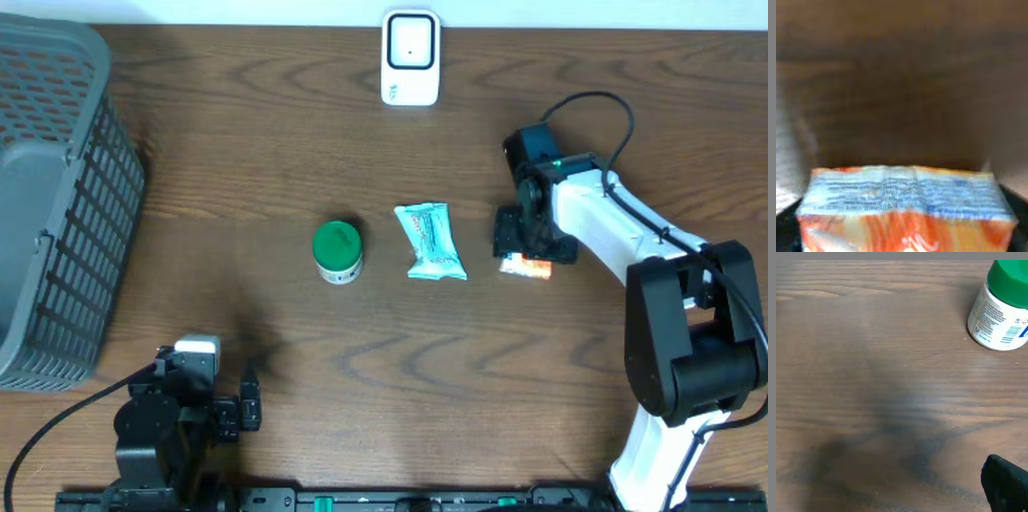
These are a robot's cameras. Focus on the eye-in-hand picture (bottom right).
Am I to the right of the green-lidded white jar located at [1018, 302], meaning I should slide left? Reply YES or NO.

NO

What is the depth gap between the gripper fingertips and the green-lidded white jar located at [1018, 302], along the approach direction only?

132 mm

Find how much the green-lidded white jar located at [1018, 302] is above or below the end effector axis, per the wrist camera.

52 mm up

